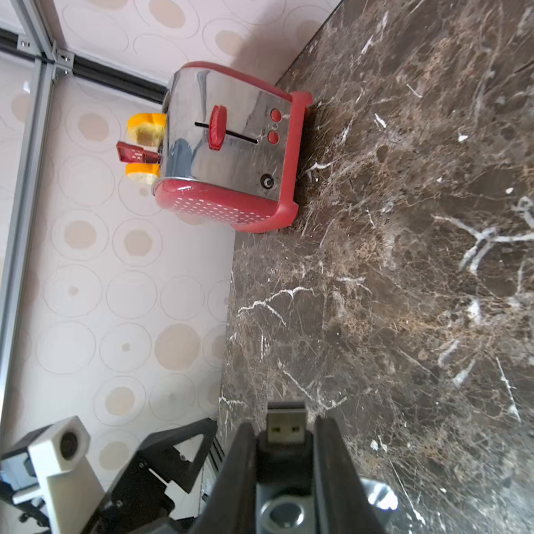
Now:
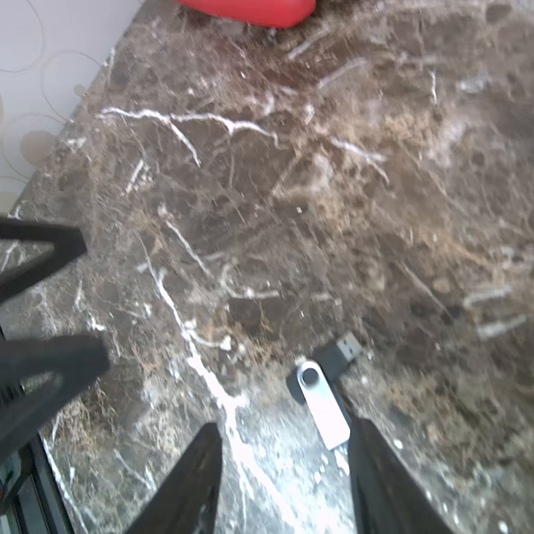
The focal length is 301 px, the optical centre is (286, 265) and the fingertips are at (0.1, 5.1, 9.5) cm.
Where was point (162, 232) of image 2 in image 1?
[283, 379]
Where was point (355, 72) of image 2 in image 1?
[332, 228]
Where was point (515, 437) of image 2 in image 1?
[505, 459]
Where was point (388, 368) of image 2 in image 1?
[417, 430]
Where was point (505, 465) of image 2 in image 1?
[507, 485]
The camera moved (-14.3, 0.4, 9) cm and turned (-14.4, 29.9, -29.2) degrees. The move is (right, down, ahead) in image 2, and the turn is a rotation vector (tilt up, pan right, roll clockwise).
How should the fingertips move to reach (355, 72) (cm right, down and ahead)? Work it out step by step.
Match in image 1: (332, 228)
Lens distortion: small
Corrected for the turn = (332, 228) rotated by (14.4, -29.9, 29.2) degrees = (209, 134)
Shift in x = 209 − 355 = -146 px
Pixels from centre = 209 − 286 = -77 px
Depth = (focal length × move right − pixels from centre × move ahead) ÷ shift = (301 × (-14.3) − (-77) × 9) ÷ (-146) = (-4304.3 − (-693)) ÷ (-146) = -3611.3 ÷ (-146) = 24.7 cm
Right of the camera ≈ 5.7 cm
Down from the camera ≈ -14.7 cm
From the fingertips = (right, down, depth) − fingertips = (5.7, -14.7, 24.7) − (0.1, 5.1, 9.5) = (5.6, -19.8, 15.2) cm
Between the fingers? no
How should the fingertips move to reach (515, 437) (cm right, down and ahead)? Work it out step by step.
Match in image 1: (505, 459)
Lens distortion: small
Corrected for the turn = (505, 459) rotated by (14.4, -29.9, 29.2) degrees = (238, 377)
Shift in x = 238 − 515 = -277 px
Pixels from centre = 238 − 286 = -48 px
Depth = (focal length × move right − pixels from centre × move ahead) ÷ shift = (301 × (-14.3) − (-48) × 9) ÷ (-277) = (-4304.3 − (-432)) ÷ (-277) = -3872.3 ÷ (-277) = 14.0 cm
Right of the camera ≈ 10.7 cm
Down from the camera ≈ 7.5 cm
From the fingertips = (right, down, depth) − fingertips = (10.7, 7.5, 14.0) − (0.1, 5.1, 9.5) = (10.6, 2.4, 4.5) cm
Between the fingers? no
